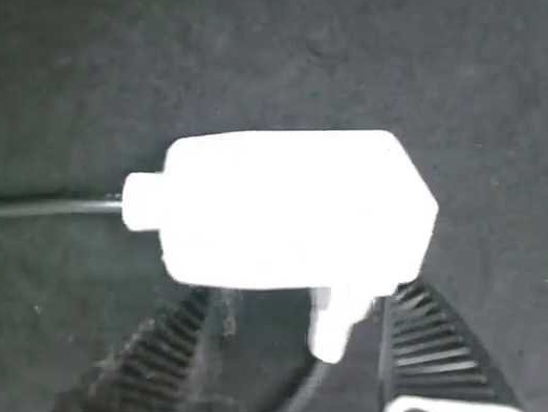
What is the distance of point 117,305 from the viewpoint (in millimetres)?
120

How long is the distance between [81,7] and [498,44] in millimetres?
85

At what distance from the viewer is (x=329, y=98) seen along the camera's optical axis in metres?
0.104

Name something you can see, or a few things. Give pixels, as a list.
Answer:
- white two-prong plug (289, 211)

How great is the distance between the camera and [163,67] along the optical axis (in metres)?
0.096

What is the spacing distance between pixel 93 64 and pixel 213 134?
2.7 centimetres

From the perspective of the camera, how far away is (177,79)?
9.7 cm

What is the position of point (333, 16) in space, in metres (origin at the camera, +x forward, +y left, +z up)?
(0.096, -0.012, 0.038)

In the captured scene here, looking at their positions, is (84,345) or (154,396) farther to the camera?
(84,345)

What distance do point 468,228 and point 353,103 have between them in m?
0.049

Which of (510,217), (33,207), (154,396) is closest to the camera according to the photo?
(154,396)

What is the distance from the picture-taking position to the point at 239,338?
132 mm

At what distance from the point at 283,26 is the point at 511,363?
0.128m

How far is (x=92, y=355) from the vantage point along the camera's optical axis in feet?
0.413

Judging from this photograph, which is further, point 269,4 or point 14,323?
point 14,323

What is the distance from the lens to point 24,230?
10.7cm

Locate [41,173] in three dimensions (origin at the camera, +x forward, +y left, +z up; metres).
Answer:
(0.102, 0.049, 0.007)

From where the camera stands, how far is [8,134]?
3.84 inches
